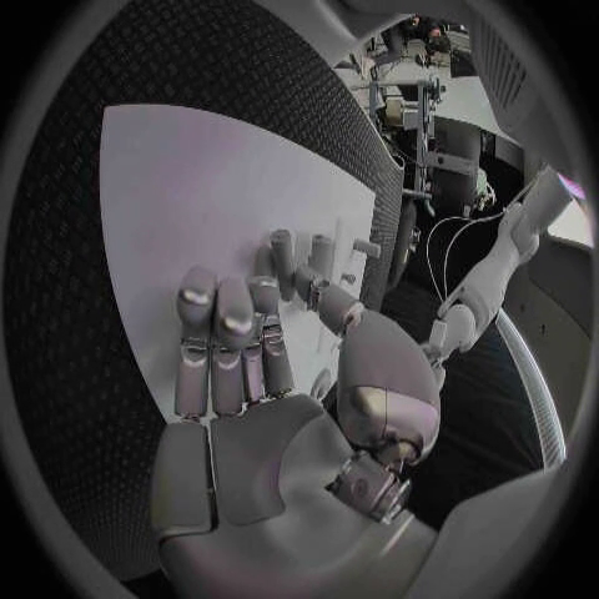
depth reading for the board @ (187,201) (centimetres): 8
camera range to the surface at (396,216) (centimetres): 52
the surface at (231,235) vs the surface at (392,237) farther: surface at (392,237)
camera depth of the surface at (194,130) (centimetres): 7
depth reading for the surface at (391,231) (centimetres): 50
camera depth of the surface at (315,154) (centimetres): 15
